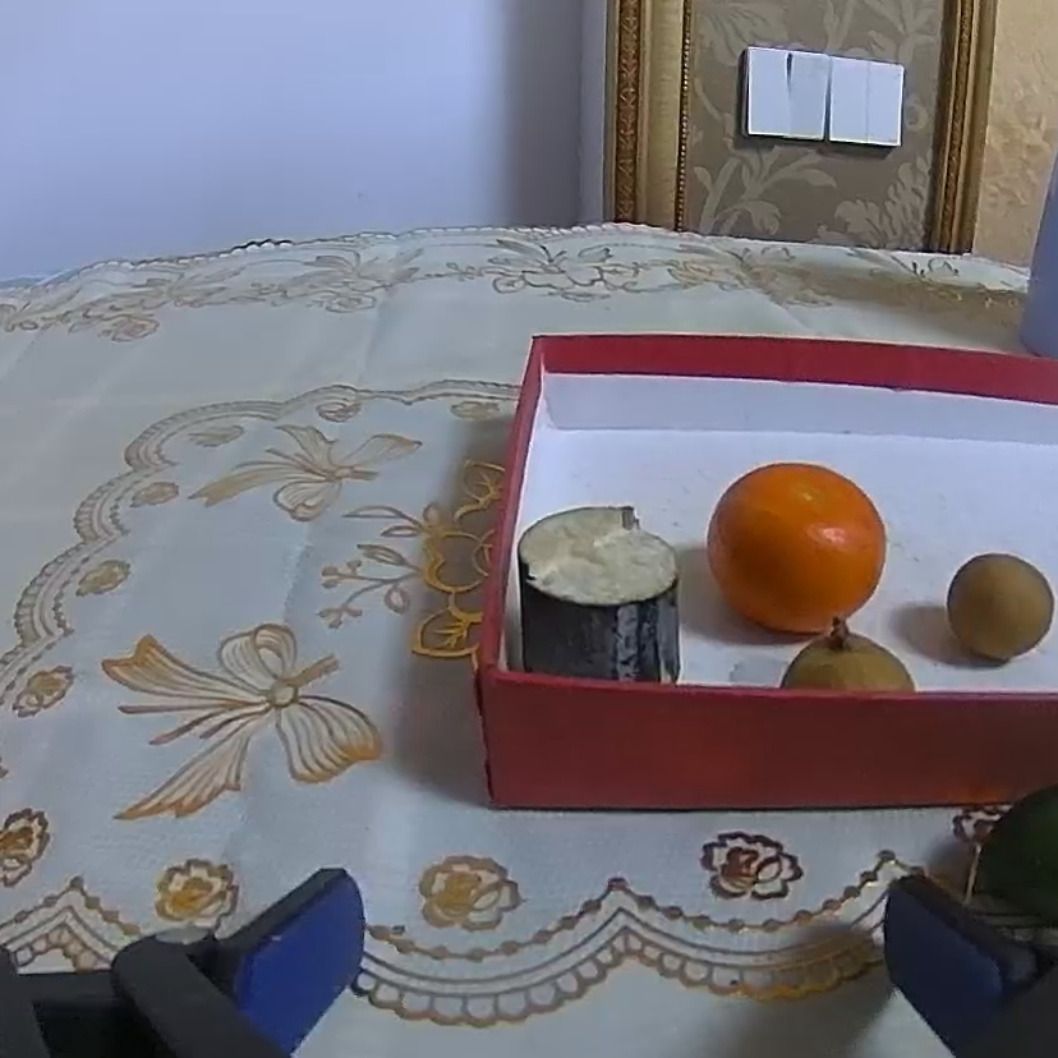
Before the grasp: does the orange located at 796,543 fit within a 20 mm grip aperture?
Nope.

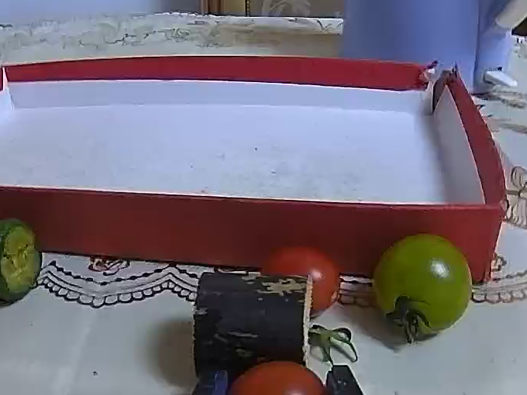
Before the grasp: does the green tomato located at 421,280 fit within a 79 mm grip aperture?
Yep.

